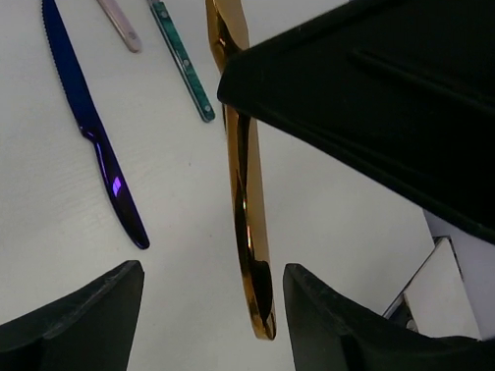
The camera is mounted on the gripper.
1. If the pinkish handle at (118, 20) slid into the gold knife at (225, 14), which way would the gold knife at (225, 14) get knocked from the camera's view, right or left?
Right
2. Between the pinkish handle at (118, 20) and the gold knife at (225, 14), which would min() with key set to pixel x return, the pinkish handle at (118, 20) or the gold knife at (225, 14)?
The pinkish handle
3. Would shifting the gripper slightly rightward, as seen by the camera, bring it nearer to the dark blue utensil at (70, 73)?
No
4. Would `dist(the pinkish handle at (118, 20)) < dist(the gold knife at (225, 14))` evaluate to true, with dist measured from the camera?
No
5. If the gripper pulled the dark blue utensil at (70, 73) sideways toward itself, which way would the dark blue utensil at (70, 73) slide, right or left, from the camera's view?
Right
